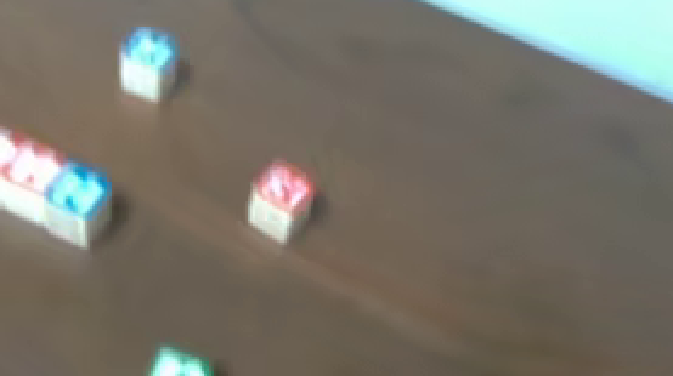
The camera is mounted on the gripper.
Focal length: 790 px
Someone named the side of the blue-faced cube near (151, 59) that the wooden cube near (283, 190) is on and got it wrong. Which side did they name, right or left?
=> left
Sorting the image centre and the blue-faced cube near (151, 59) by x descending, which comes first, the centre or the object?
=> the centre
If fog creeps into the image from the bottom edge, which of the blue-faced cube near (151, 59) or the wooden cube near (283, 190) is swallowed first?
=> the wooden cube
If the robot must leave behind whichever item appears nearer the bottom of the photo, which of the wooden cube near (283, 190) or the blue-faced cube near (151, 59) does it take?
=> the blue-faced cube
